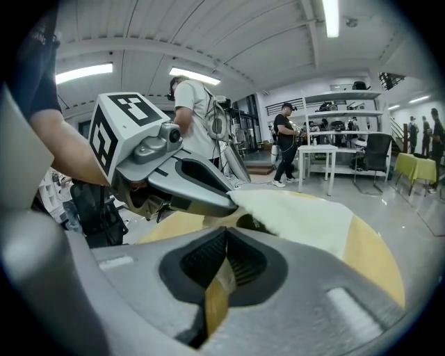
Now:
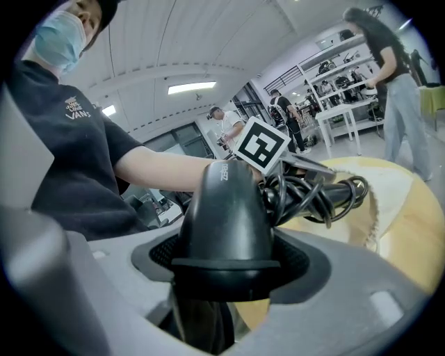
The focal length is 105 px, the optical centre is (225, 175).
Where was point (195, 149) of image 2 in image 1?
hidden
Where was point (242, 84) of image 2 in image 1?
[246, 94]
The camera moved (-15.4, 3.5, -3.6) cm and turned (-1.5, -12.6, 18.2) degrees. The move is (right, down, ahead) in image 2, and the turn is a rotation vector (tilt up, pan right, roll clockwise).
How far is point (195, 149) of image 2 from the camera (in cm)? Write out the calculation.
In image 1: hidden, so can't triangulate
Depth ~ 388.8 cm
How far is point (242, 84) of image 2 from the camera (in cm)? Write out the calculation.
In image 1: (246, 94)
Lens distortion: too large to triangulate
Depth ~ 300.2 cm
